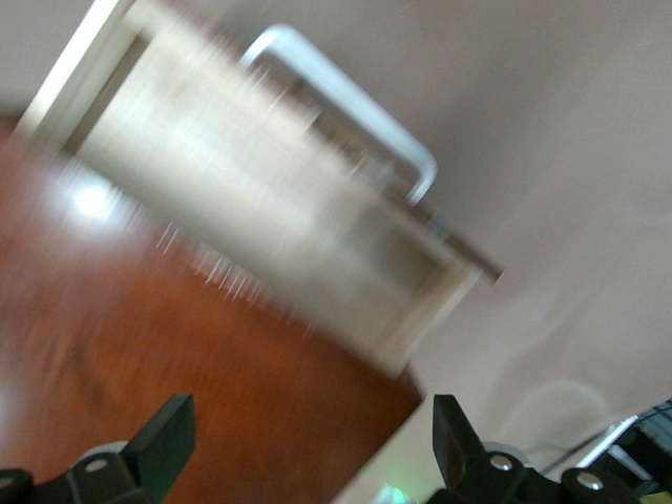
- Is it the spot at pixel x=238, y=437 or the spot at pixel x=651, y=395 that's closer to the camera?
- The spot at pixel x=238, y=437.
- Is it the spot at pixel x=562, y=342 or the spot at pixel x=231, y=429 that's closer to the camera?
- The spot at pixel x=231, y=429.
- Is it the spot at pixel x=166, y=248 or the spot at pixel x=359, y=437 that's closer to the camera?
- The spot at pixel x=166, y=248.
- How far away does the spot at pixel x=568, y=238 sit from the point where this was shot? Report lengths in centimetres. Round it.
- 53 centimeters.
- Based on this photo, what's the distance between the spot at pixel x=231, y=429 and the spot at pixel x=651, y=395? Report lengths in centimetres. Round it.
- 67 centimeters.
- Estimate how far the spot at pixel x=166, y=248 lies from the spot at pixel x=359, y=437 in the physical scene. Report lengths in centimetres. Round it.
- 20 centimeters.
